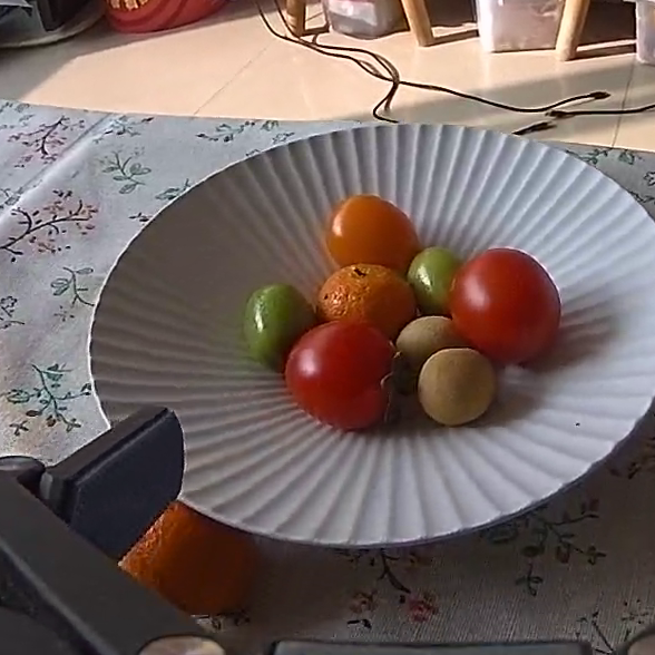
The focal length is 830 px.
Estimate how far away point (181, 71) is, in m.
1.262
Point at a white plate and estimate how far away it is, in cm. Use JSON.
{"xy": [261, 468], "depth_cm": 24.5}
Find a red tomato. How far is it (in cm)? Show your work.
Pixel: (501, 297)
Endpoints: (480, 255), (532, 359)
Span in the image = sqrt((532 - 480)**2 + (359 - 255)**2) = 116 px
Real span ~ 3.9 cm
Depth = focal length * real span / span in the image = 830 * 3.9 / 116 = 27.9 cm
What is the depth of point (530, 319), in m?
0.267
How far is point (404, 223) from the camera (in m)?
0.320
